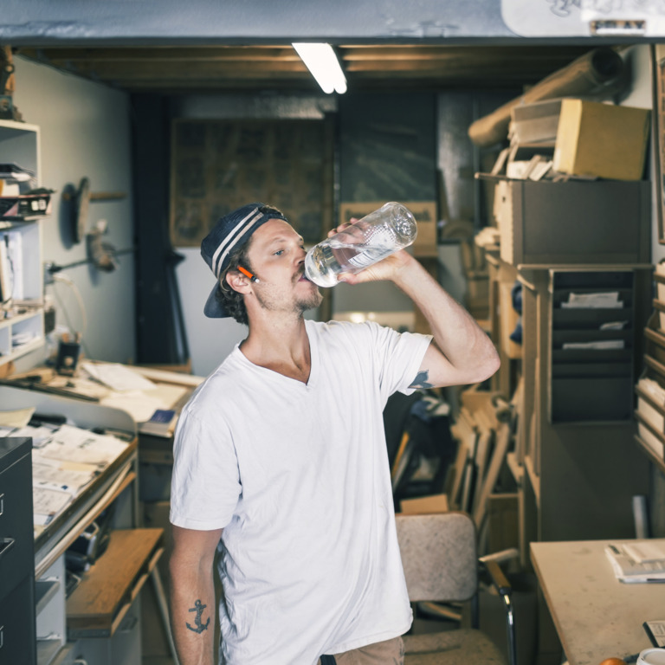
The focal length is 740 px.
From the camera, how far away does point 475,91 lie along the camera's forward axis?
6.30 meters

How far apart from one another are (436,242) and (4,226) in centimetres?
412

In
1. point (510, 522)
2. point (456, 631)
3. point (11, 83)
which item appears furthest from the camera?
point (510, 522)

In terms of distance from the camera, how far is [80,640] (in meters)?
2.75

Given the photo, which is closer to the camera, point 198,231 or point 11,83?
point 11,83

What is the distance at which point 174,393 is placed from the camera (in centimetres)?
416

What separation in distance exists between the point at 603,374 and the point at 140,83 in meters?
4.14

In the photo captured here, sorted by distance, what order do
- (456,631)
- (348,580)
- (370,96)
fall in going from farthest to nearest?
(370,96) > (456,631) > (348,580)

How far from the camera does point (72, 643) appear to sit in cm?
251

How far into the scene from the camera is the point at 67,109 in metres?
4.68

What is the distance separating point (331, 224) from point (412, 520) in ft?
13.6

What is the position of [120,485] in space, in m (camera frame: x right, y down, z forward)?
(-0.87, 0.63, 3.04)

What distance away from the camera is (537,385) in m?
3.16

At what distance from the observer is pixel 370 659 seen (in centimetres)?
173

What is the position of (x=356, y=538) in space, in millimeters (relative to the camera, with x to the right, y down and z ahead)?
(56, 481, 1729)

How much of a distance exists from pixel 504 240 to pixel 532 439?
3.09 feet

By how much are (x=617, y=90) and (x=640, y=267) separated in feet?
2.91

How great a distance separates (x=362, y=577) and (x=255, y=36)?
1.19 meters

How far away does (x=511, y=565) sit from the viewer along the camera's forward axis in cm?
373

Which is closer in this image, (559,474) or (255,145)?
(559,474)

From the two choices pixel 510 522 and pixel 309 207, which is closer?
pixel 510 522

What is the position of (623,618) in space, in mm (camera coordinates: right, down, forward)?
(800, 786, 2029)

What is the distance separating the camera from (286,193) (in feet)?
21.1
